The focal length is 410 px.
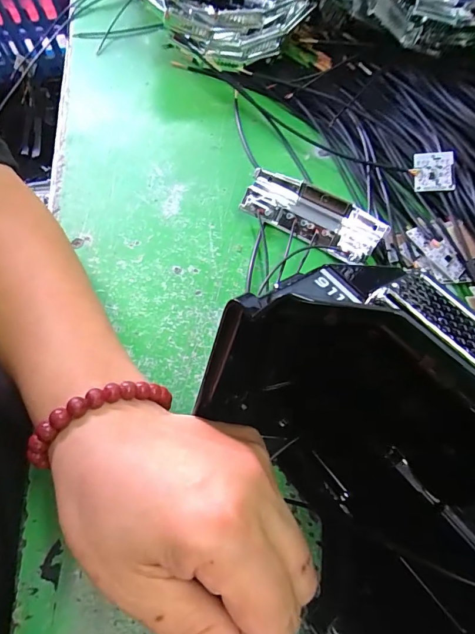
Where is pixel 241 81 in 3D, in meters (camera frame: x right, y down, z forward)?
(0.004, -0.209, 0.363)

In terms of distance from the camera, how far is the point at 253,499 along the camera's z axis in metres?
0.14

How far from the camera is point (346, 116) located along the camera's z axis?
329 millimetres

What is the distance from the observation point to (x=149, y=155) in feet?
1.10

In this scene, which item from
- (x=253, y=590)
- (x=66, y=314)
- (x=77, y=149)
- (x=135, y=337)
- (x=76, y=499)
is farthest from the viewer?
(x=77, y=149)

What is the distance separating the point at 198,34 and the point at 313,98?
11.7cm

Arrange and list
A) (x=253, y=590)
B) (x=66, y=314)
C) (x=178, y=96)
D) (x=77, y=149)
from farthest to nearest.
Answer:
(x=178, y=96) → (x=77, y=149) → (x=66, y=314) → (x=253, y=590)

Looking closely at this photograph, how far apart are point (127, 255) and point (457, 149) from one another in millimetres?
246

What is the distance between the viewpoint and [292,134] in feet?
1.09

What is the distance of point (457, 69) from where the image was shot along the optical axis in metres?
0.34

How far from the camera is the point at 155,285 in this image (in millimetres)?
273

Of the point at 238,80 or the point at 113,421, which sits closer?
the point at 113,421

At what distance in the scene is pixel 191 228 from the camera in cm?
29.4

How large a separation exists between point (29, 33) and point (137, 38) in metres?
0.49

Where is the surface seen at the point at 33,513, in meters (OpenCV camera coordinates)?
(-0.105, 0.101, 0.211)

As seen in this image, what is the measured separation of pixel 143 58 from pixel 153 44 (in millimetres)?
18

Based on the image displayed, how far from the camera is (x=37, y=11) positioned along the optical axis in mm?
709

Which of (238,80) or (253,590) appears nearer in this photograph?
(253,590)

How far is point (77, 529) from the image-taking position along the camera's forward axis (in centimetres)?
14.6

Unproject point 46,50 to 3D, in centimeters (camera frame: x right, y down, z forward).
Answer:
(-35.8, -49.8, 76.5)

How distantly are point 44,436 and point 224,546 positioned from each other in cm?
8.6

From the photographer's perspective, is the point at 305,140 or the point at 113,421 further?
the point at 305,140

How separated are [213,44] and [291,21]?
7.0 centimetres
